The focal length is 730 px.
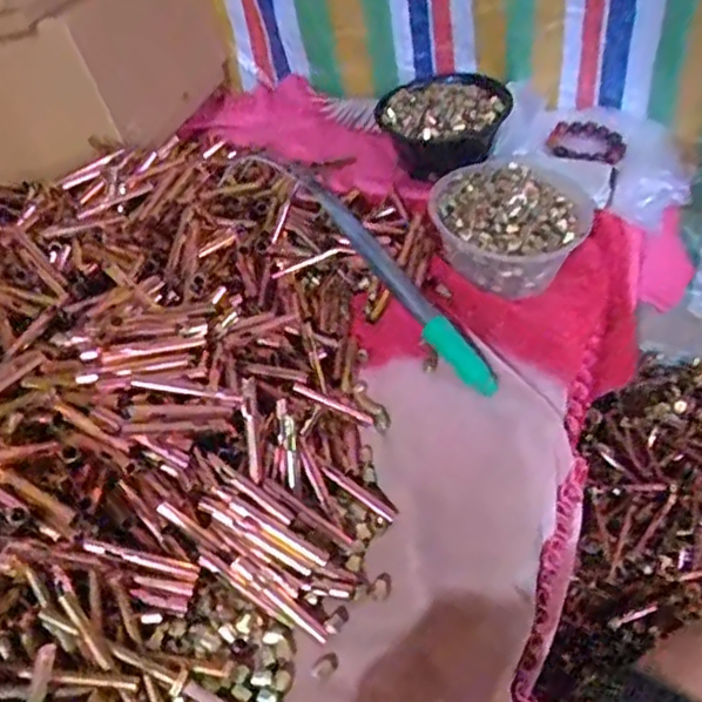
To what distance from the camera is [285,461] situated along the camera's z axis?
22.52 inches

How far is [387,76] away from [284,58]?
15.9 centimetres

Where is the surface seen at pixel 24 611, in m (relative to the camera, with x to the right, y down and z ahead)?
(-0.221, 0.176, 0.490)

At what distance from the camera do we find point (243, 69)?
108.6 cm

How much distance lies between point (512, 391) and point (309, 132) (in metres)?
0.60

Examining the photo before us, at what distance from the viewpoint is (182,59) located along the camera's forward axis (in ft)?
3.56

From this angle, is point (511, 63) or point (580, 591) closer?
point (580, 591)

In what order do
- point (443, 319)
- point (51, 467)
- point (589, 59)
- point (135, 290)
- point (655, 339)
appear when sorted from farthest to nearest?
point (655, 339), point (589, 59), point (443, 319), point (135, 290), point (51, 467)

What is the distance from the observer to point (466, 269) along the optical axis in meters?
0.76

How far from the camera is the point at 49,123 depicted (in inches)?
34.49

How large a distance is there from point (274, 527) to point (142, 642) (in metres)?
0.12

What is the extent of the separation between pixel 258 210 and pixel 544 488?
1.362 feet

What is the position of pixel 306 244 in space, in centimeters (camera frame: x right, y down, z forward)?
(-4.8, -11.6, 78.9)

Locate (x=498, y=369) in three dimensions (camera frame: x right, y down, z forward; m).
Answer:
(0.137, 0.017, 0.674)

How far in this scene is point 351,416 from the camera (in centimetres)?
63.9

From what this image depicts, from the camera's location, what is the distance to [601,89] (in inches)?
35.76

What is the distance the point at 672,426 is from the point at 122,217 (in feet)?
2.68

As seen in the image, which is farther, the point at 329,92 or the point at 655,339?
the point at 655,339

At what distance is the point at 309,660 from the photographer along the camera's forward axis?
20.02 inches

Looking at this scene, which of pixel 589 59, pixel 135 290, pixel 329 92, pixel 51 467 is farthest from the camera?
pixel 329 92

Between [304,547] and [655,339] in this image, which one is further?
[655,339]

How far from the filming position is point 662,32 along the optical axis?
0.77 m

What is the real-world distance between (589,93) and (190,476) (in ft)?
2.34
